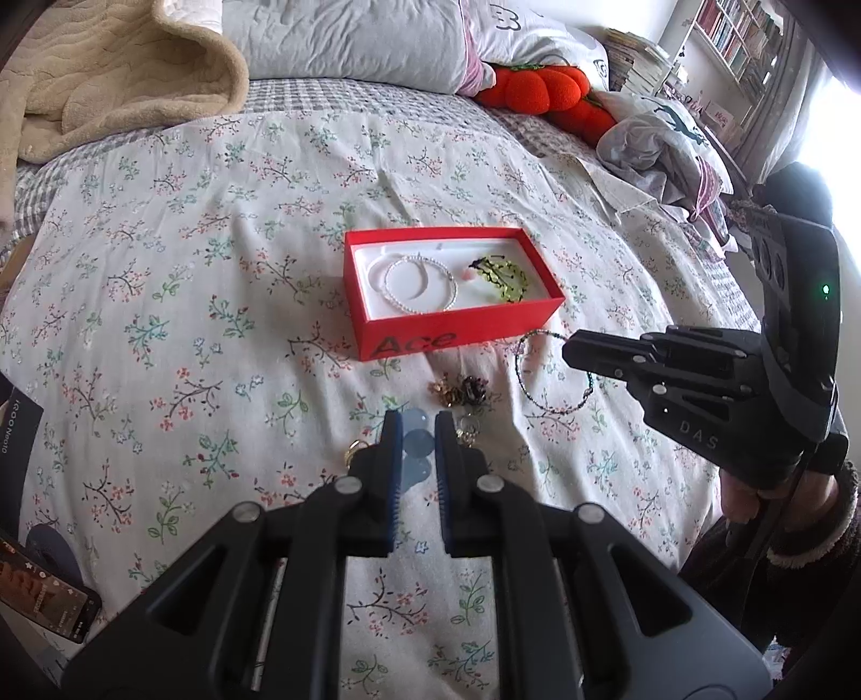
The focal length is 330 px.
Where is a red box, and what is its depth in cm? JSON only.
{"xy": [458, 327], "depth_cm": 25.9}
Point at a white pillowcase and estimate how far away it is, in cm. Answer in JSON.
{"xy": [620, 105], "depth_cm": 64.6}
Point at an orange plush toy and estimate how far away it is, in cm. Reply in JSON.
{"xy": [554, 91], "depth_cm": 63.6}
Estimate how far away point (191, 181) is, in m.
0.337
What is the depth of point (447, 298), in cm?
27.2
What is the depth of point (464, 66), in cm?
56.1
